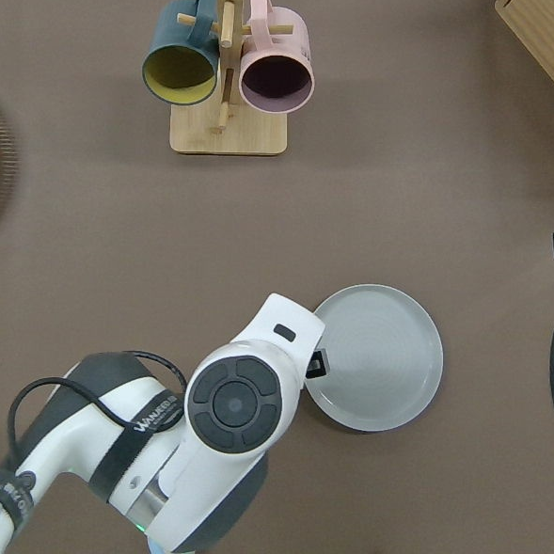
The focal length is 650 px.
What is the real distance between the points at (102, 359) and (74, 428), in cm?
5.9
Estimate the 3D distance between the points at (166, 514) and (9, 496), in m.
0.115
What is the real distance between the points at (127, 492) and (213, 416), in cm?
10.1
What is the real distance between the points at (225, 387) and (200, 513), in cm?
10.1
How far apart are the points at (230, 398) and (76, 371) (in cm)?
13.9
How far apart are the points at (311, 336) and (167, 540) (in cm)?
21.9
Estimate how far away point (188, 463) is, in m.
0.477
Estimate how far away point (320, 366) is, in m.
0.710
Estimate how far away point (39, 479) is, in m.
0.466
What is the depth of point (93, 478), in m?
0.511
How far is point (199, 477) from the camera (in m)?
0.478
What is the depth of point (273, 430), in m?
0.469
